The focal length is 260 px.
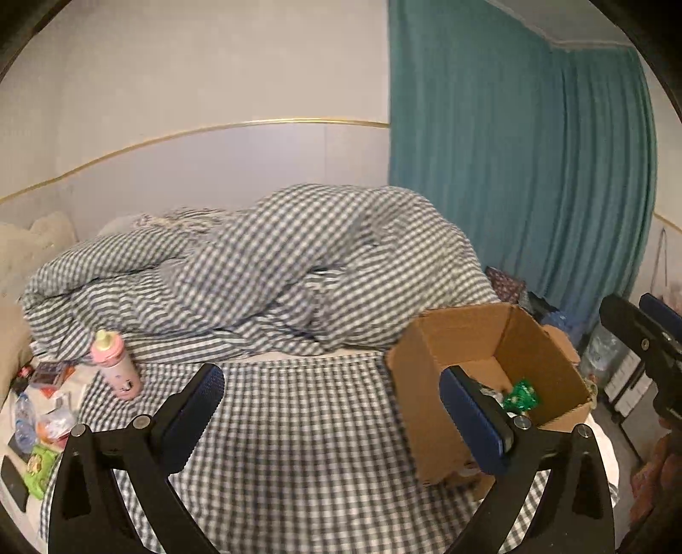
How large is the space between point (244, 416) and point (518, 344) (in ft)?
1.81

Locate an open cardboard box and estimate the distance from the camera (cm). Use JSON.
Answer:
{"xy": [451, 341], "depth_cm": 47.4}

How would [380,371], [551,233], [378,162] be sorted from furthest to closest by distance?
[551,233]
[378,162]
[380,371]

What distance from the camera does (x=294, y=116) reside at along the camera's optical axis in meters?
1.05

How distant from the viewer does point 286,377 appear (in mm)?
511

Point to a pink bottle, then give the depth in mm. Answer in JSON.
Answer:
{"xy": [117, 362], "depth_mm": 379}

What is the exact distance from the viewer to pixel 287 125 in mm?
1071

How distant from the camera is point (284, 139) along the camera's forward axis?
3.620 feet

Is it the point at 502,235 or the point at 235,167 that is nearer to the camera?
the point at 235,167

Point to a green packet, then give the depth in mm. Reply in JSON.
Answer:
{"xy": [521, 396], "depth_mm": 363}

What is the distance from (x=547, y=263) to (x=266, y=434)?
2.48 m

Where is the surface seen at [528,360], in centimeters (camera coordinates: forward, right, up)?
(39.5, 38.5, -13.3)

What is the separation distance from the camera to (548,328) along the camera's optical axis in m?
0.36

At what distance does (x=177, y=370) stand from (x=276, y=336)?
249 mm

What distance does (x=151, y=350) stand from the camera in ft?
1.60

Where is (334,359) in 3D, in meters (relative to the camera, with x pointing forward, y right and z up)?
(0.553, 0.007, -0.146)

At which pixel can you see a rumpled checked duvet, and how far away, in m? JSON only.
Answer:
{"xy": [264, 264], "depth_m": 0.475}

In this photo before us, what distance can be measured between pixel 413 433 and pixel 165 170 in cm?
146.8

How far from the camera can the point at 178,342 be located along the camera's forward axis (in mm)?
508

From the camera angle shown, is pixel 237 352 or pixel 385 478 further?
pixel 237 352

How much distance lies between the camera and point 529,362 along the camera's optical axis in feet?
1.29
